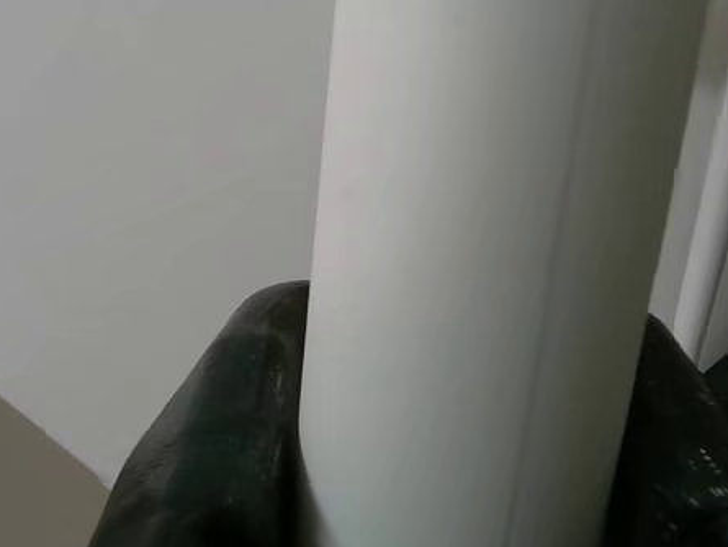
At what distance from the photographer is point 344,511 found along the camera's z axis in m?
0.06

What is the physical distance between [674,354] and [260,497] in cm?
4.5

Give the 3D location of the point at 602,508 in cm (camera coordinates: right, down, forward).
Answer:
(2.3, 2.3, 6.5)

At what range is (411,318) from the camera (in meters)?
0.06

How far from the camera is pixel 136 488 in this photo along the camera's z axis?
56 millimetres

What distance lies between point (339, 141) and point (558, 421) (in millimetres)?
32

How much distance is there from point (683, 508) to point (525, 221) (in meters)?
0.03

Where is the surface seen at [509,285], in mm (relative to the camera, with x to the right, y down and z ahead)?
(12, 1, 56)

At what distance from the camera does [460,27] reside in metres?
0.05

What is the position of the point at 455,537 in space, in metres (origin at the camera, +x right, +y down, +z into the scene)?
(0.008, 0.023, 0.059)

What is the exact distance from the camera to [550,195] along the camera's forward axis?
0.06 metres

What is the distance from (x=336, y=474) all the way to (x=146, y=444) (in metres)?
0.02

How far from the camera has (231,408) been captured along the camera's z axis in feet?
0.20

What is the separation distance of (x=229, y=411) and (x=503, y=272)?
0.03 meters

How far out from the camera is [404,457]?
5.8 centimetres

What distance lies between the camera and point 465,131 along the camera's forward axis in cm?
5.5

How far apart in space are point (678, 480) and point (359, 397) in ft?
0.10

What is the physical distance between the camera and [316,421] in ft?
0.21
